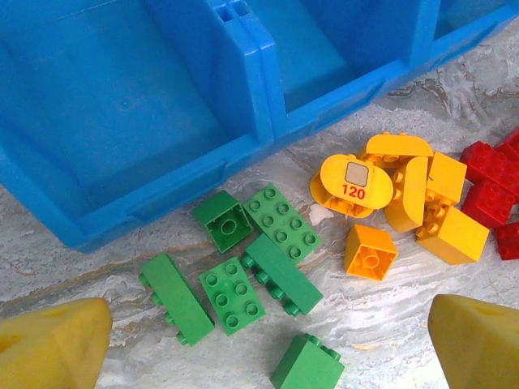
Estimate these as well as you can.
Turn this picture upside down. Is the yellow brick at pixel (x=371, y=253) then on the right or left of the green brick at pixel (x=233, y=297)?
left

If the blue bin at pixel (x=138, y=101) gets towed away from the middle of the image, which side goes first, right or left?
left

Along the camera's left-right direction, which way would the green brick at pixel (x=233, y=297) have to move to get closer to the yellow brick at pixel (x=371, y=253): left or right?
right

